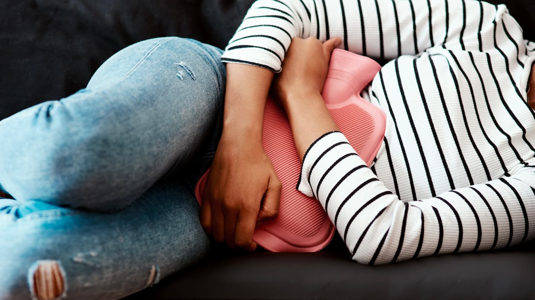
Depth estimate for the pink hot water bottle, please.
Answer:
About 27 inches.
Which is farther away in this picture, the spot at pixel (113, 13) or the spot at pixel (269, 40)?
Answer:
The spot at pixel (113, 13).
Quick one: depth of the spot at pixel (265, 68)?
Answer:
About 29 inches.
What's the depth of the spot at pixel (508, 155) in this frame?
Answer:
About 28 inches.
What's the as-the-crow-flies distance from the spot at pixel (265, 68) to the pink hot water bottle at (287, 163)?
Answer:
About 6 inches.
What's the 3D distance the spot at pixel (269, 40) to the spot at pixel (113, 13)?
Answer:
About 12 inches.
